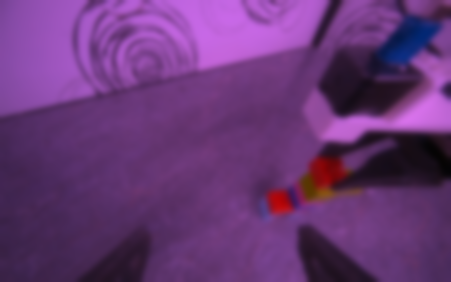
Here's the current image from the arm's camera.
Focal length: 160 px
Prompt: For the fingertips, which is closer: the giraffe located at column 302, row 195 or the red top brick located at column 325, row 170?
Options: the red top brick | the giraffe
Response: the red top brick

